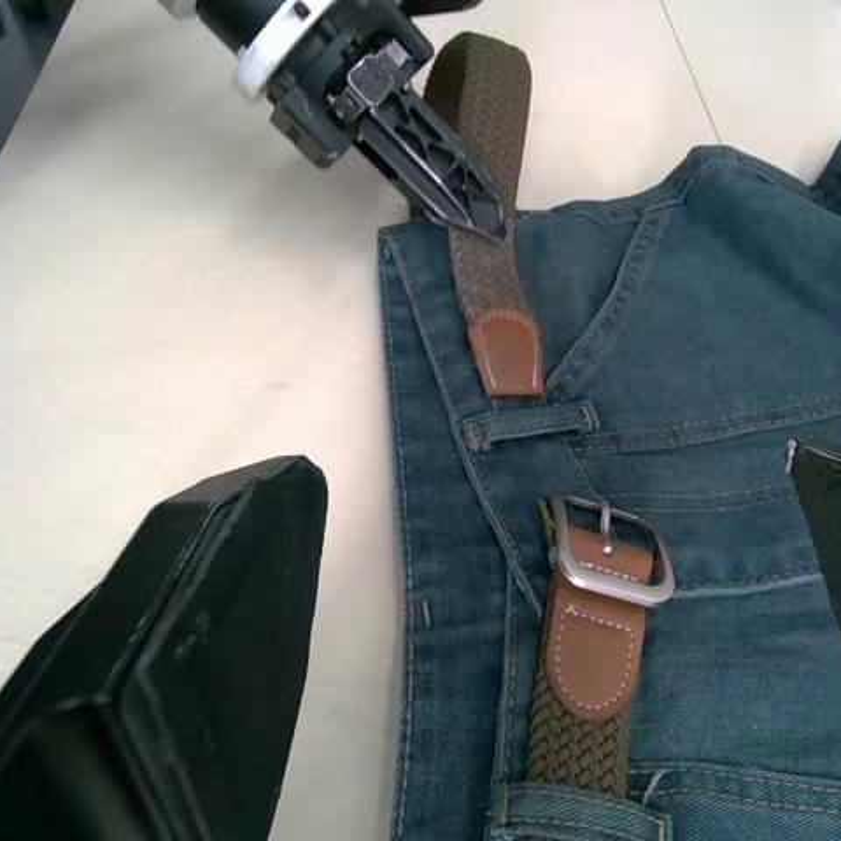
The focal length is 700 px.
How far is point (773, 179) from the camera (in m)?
0.365
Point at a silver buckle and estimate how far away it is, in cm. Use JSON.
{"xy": [579, 573], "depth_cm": 22.3}
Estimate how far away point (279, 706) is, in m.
0.078
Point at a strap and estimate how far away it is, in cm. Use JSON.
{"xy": [477, 88], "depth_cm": 29.8}
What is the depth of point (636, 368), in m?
0.305
